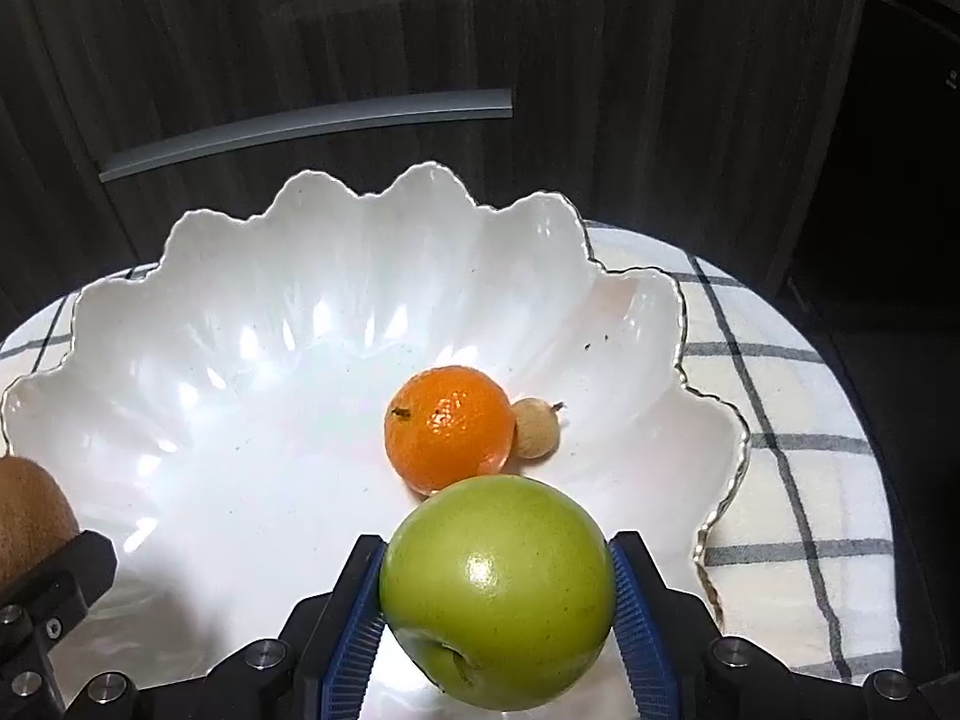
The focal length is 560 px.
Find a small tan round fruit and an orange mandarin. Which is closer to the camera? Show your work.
Small tan round fruit: pixel (536, 425), depth: about 20.8 cm
Orange mandarin: pixel (450, 425), depth: about 18.6 cm
Compare the depths: 18.6 < 20.8
Closer: orange mandarin
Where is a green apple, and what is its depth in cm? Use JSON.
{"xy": [500, 588], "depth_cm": 9.1}
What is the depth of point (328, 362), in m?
0.258
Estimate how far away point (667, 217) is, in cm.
71.6
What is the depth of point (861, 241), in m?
0.543
